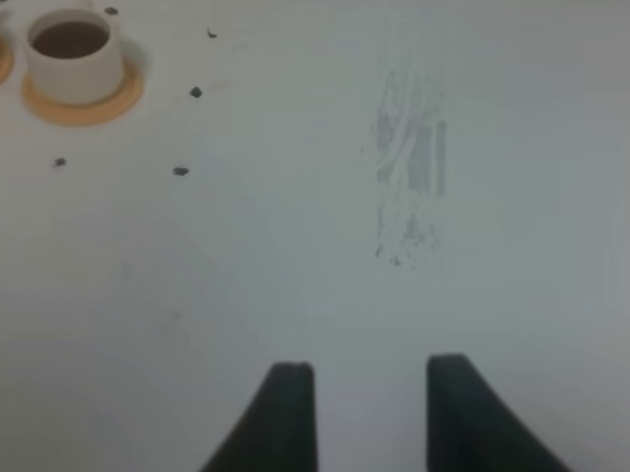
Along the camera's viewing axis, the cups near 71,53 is 502 mm out.
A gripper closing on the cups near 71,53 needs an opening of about 54 mm.
